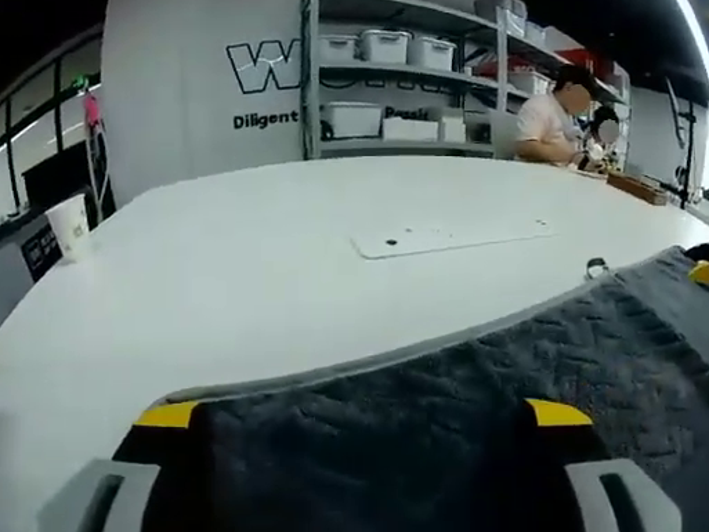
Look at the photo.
### hey which is further back, pixel [144, 371] or pixel [317, 264]
Pixel [317, 264]

### In three-dimensional space, how far apart are pixel [546, 140] and pixel [268, 506] (centimeters)?
Approx. 146.3 cm

### If you measured straight from pixel [257, 89] to pixel [484, 149] with a ruler, what would you get (centimeters)?
Approx. 191.9 cm

### From where this photo was taken, how far away is pixel [257, 89] (centimeters)?
Approx. 194.9 cm

